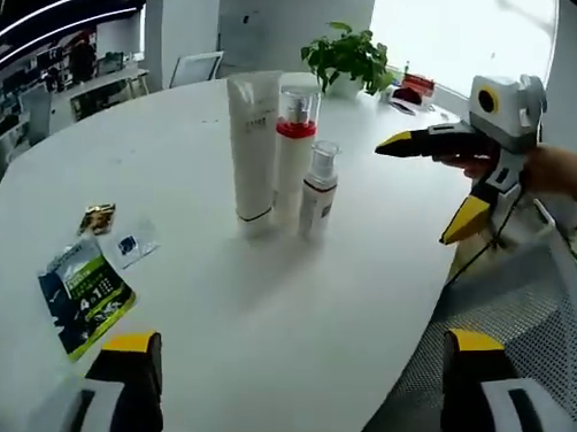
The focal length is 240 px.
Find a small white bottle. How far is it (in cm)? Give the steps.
Location: (321, 180)
Edges: (303, 187), (334, 193)
Apparent span = √((334 - 303)² + (193 - 187)²) = 32 px
True span ≈ 3.2 cm
Distance = focal length · true span / apparent span = 240 · 3.2 / 32 = 24.0 cm
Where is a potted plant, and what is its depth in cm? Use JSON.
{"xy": [346, 62], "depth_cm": 76.4}
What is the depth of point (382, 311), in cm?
24.0
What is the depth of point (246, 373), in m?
0.178
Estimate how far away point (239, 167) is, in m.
0.223
